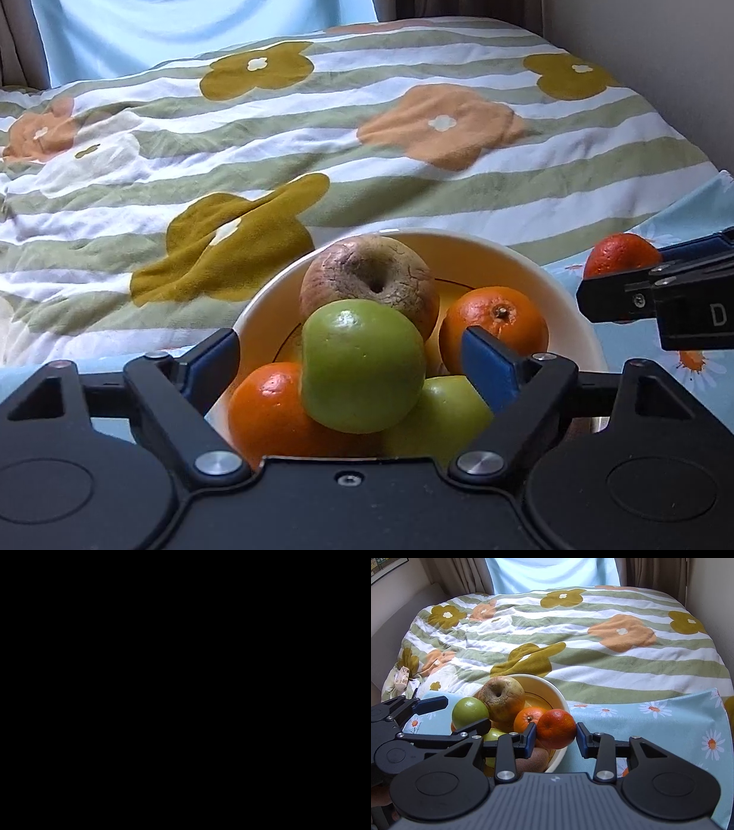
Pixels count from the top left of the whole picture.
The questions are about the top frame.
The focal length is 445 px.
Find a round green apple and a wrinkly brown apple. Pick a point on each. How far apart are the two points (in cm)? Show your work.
Round green apple: pixel (361, 367), depth ≈ 14.9 cm
Wrinkly brown apple: pixel (370, 277), depth ≈ 21.3 cm
Difference across the image ≈ 2.6 cm
Depth difference = 21.3 - 14.9 = 6.4 cm
Total distance = sqrt(difference across the image^2 + depth difference^2) = sqrt(2.6^2 + 6.4^2) = 6.9 cm
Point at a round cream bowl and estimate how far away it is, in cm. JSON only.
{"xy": [481, 253], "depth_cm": 25.7}
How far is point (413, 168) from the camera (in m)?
0.63
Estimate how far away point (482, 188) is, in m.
0.61
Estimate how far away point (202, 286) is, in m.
0.52
